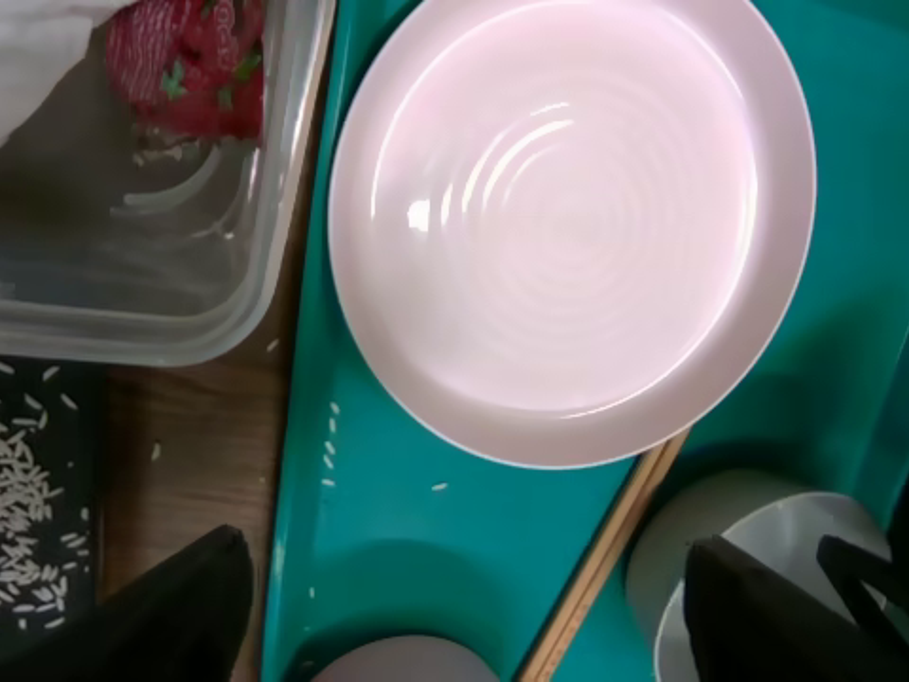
Prompt: Compute the x-y correction (gripper frame, no approach) needed to point the gripper at the white plate at pixel [572, 179].
Response: 3.7cm right, 2.6cm up

Prompt: gripper pushed 40cm where it points... still short of the white plate at pixel [572, 179]?
Response: no

